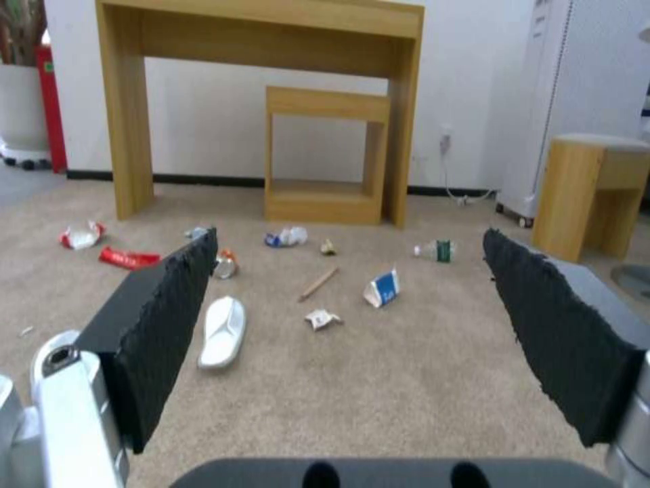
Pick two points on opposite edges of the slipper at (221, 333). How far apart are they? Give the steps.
True size: about 9.7 cm
Edges: (204, 330), (242, 337)
Size in the image = sqrt((242 - 204)^2 + (337 - 330)^2) = 39 px
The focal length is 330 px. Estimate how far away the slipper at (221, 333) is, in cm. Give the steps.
Depth = focal length * true size / size in the image = 330 * 9.7 / 39 = 82.1 cm
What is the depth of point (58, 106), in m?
2.009
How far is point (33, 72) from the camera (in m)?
1.987
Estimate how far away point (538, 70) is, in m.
1.741
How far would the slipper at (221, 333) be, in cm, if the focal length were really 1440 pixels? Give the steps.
Depth = focal length * true size / size in the image = 1440 * 9.7 / 39 = 358.2 cm
